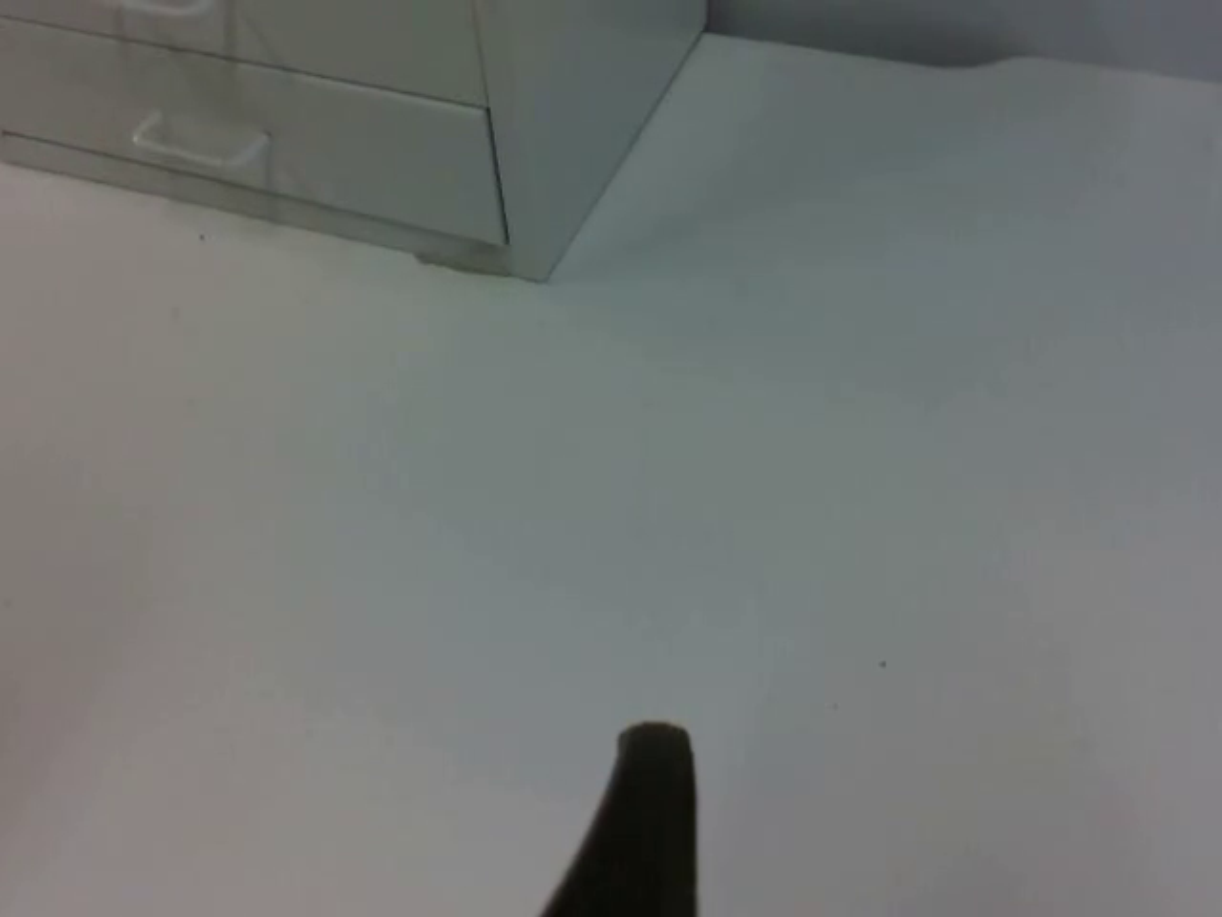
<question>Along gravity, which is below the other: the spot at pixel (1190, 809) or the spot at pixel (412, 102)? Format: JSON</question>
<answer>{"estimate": "spot at pixel (1190, 809)"}</answer>
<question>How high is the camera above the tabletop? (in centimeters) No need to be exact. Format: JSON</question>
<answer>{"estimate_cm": 39}</answer>
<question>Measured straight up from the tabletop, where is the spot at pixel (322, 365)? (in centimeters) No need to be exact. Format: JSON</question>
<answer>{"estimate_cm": 0}</answer>
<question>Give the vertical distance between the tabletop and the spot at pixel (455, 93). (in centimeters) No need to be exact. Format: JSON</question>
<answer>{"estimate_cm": 10}</answer>
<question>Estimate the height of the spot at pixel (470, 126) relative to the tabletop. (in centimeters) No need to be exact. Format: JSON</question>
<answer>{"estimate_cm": 9}</answer>
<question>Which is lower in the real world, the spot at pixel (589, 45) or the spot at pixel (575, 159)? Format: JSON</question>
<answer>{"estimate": "spot at pixel (575, 159)"}</answer>
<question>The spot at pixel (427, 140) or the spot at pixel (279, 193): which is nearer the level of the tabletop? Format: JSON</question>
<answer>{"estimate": "spot at pixel (279, 193)"}</answer>
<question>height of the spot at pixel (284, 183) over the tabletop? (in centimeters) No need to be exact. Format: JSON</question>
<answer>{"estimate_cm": 3}</answer>
